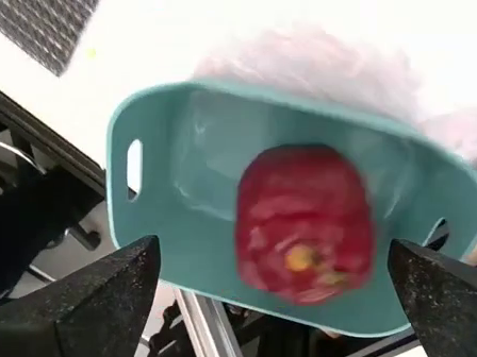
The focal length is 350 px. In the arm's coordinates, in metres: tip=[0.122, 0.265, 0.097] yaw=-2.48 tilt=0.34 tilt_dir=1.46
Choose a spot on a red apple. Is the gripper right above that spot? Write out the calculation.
Red apple: pixel (305, 234)
Spot straight below the gripper: (307, 125)
Gap right in the picture ≈ 0.007 m
Gap up in the picture ≈ -0.026 m
Picture right, in the arm's axes = (cos(yaw), sin(yaw)) = (cos(-2.48), sin(-2.48)) = (-0.789, -0.614)
Picture up, in the arm's axes = (-sin(yaw), cos(yaw)) = (0.614, -0.789)
Move = gap right × picture right + gap up × picture up = 0.007 × (-0.789, -0.614) + (-0.026) × (0.614, -0.789) = (-0.021, 0.016) m
Target = tip + move = (0.122, 0.265) + (-0.021, 0.016) = (0.101, 0.281) m
Length of the move = √((-0.021)² + 0.016²) = 0.026 m
Lined up (within 0.02 m)? 0.026 ≥ 0.02, so no
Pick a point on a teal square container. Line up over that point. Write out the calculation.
Teal square container: pixel (187, 159)
Spot straight below the gripper: (307, 125)
Gap right in the picture ≈ -0.073 m
Gap up in the picture ≈ -0.030 m
Picture right, in the arm's axes = (cos(yaw), sin(yaw)) = (cos(-2.48), sin(-2.48)) = (-0.789, -0.614)
Picture up, in the arm's axes = (-sin(yaw), cos(yaw)) = (0.614, -0.789)
Move = gap right × picture right + gap up × picture up = -0.073 × (-0.789, -0.614) + (-0.030) × (0.614, -0.789) = (0.039, 0.068) m
Target = tip + move = (0.122, 0.265) + (0.039, 0.068) = (0.161, 0.333) m
Length of the move = √(0.039² + 0.068²) = 0.078 m
Lined up already (within 0.02 m)? 0.078 ≥ 0.02, so no
